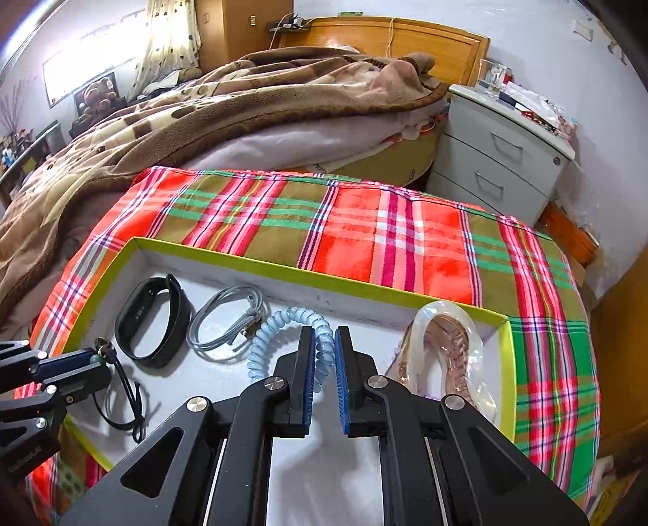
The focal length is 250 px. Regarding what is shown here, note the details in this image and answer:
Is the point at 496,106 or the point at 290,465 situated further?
the point at 496,106

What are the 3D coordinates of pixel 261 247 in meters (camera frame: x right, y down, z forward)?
(-0.046, -0.018, 0.185)

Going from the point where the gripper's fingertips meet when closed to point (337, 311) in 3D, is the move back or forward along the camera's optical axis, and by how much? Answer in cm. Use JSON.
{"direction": "forward", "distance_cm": 2.1}

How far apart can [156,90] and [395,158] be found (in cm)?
206.3

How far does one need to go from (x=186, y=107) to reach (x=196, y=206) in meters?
0.593

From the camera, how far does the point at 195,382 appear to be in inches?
4.91

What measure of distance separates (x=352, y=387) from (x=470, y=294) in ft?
0.451

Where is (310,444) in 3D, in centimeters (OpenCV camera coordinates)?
(-0.6, 9.0, 10.8)

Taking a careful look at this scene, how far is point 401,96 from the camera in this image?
50.3cm

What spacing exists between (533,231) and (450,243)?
14.3 cm

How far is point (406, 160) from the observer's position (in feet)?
2.107

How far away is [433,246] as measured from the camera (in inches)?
7.52

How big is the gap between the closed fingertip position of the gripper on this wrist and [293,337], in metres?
0.023

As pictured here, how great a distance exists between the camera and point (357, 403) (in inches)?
2.84

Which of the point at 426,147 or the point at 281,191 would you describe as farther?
the point at 426,147

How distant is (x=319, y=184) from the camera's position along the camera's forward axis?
238 mm

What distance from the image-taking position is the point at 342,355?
9.5 cm

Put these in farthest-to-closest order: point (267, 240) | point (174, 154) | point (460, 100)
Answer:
point (460, 100) > point (174, 154) > point (267, 240)

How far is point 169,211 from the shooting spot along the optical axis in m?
0.214

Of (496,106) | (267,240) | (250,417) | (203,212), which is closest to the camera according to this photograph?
(250,417)

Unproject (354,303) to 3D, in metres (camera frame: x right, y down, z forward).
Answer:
(0.019, 0.018, 0.143)

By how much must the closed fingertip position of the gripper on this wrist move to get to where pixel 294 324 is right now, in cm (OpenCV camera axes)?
(-1.8, -0.5, 1.8)

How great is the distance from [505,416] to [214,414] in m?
0.139

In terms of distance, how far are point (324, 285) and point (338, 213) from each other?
3.56 inches

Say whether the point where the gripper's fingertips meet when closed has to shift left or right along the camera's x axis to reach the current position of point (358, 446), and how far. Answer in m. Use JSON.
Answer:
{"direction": "right", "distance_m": 0.018}

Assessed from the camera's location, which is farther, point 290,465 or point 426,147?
point 426,147

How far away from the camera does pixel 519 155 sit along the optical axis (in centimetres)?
46.1
